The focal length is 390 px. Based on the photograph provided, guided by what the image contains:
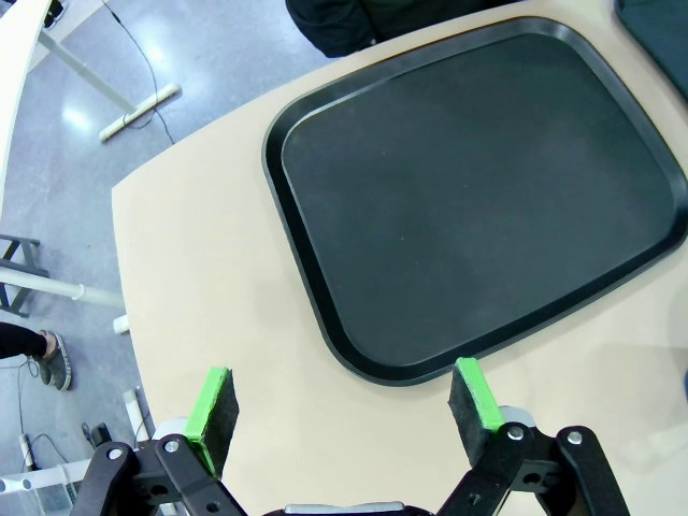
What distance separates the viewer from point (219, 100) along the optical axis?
4.913 ft

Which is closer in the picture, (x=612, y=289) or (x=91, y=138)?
(x=612, y=289)

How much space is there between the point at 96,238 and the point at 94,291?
66.0 centimetres

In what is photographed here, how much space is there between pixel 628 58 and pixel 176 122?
1.668 metres

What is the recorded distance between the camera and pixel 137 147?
156.1 centimetres

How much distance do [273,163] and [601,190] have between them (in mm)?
281

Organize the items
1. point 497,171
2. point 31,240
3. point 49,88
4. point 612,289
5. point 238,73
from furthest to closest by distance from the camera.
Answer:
point 49,88, point 31,240, point 238,73, point 497,171, point 612,289

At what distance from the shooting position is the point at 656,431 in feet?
0.716

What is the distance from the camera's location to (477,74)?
1.031 feet

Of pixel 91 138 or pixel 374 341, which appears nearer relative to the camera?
pixel 374 341

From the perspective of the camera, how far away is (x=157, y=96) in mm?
1556

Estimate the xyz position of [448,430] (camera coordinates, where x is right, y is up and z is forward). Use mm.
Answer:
(77, -121, 260)

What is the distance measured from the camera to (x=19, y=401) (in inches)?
57.67

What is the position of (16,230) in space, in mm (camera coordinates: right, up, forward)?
(-1944, 203, 1722)

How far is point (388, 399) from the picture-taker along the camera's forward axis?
275 mm

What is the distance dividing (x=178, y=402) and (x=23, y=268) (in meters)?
1.784

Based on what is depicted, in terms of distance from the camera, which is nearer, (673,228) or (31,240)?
(673,228)

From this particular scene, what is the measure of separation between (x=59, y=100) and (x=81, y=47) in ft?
1.508

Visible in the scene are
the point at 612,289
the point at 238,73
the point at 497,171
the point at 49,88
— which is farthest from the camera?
the point at 49,88

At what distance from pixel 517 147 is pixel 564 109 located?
0.222 ft

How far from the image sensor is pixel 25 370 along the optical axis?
4.885ft

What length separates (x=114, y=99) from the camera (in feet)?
4.833

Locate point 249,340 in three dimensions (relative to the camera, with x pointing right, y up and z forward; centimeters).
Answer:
(-7.6, -6.2, 30.8)
